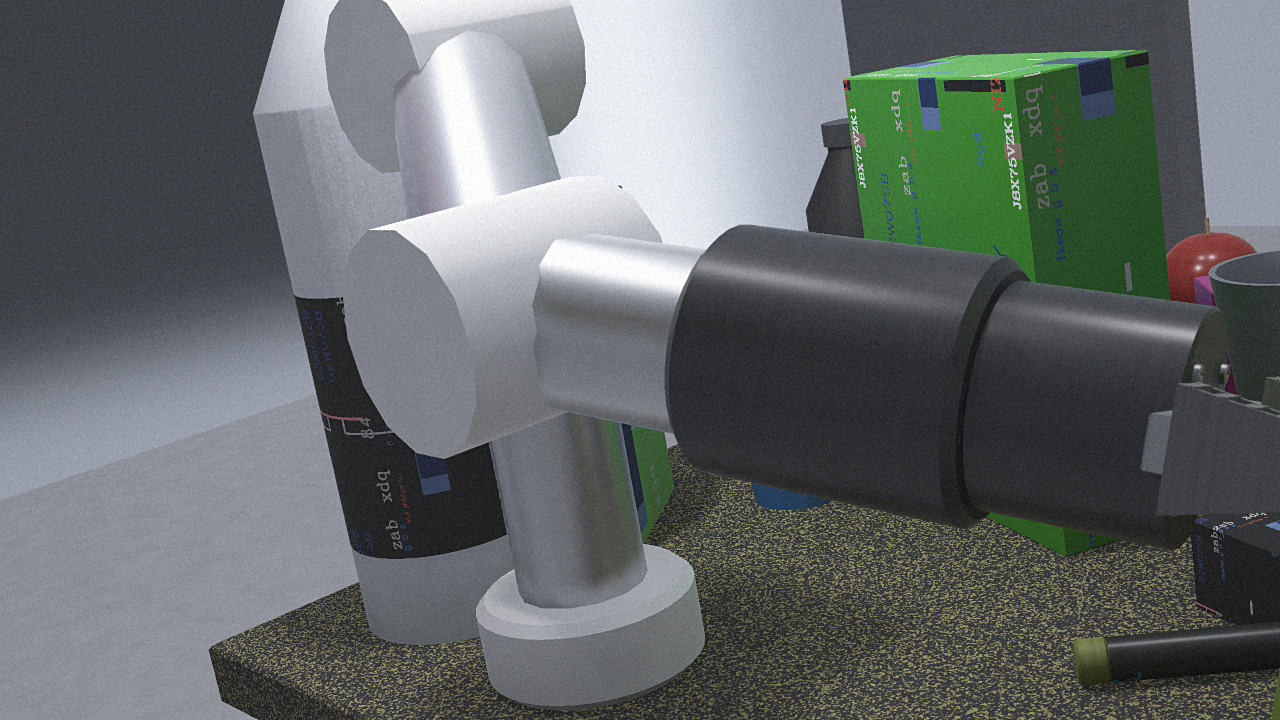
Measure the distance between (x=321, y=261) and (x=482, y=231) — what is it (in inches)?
8.85

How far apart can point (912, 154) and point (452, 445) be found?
0.329 meters

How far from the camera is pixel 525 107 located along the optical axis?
0.511m

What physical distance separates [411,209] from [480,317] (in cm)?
8.8

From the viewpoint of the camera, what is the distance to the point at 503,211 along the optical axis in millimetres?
431

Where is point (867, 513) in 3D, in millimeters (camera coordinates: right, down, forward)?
(107, 72, 727)

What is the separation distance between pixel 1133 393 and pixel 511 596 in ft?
1.065

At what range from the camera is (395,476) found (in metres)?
0.644

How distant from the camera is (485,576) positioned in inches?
25.90

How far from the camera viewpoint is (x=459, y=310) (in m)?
0.402

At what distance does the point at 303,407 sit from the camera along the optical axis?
520.5 centimetres

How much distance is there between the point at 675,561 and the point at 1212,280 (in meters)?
0.303

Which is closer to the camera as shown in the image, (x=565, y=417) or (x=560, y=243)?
(x=560, y=243)

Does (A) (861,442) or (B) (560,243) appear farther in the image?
(B) (560,243)

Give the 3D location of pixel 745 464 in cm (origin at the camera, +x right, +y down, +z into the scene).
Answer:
(2.7, 2.6, 38.8)

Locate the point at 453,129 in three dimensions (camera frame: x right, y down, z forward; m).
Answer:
(-0.059, -0.073, 0.486)

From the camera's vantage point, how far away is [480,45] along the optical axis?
534 millimetres

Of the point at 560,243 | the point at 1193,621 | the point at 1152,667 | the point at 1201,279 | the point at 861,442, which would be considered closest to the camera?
the point at 861,442

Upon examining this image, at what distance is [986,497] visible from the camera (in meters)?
0.362

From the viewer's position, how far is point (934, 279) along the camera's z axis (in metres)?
0.363

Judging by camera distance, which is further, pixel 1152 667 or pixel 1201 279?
pixel 1201 279

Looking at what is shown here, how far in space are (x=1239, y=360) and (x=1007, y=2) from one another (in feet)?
8.335

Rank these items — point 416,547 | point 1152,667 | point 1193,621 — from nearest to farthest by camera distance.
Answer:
point 1152,667
point 1193,621
point 416,547
